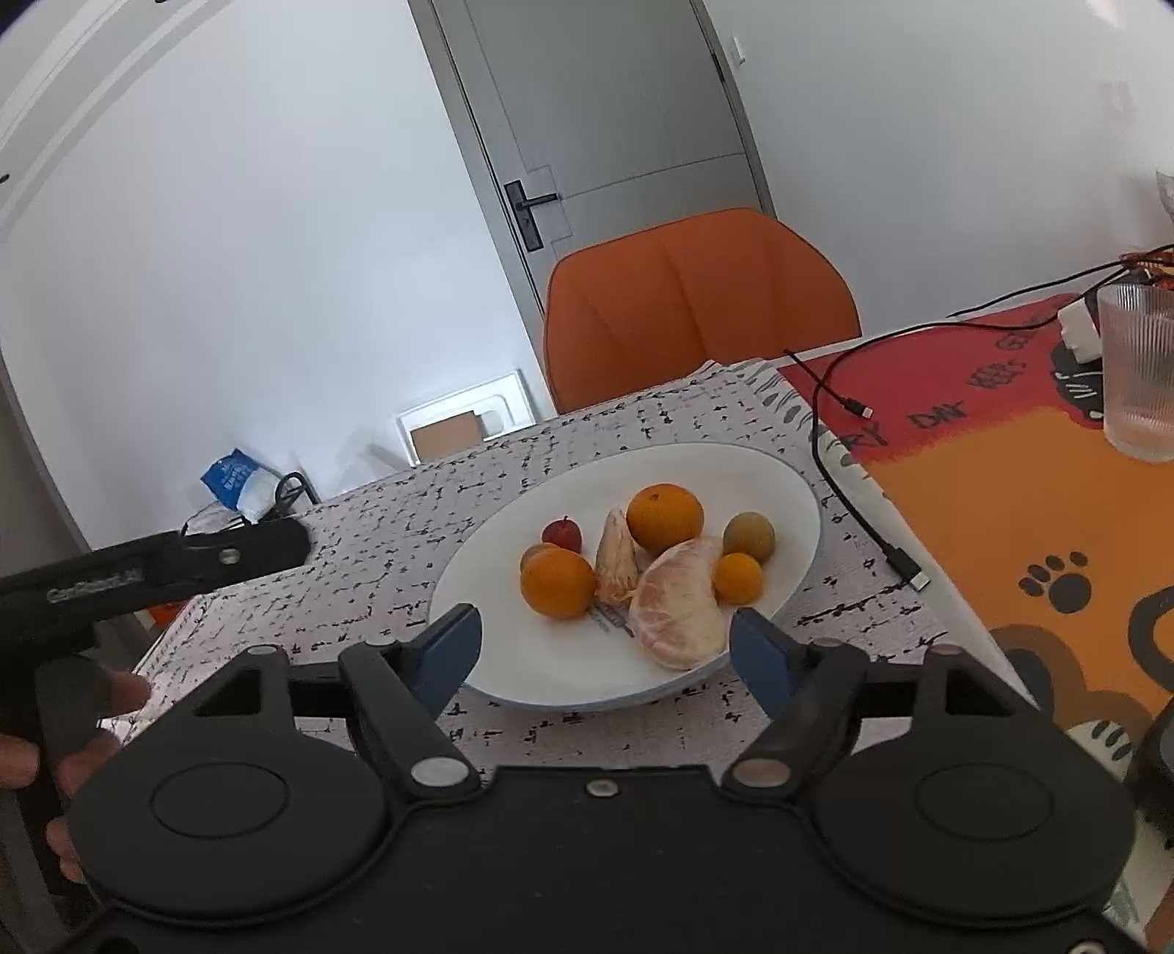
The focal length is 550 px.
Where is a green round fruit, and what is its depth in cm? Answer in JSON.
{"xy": [749, 536], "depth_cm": 26.4}
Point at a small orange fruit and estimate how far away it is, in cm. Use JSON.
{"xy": [738, 578], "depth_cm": 24.8}
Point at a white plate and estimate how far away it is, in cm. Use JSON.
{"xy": [797, 500], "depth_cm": 26.3}
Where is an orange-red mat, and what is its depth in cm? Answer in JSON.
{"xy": [1028, 500], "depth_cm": 25.0}
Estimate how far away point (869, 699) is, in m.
0.08
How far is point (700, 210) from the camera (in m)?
1.58
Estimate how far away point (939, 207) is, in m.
0.77
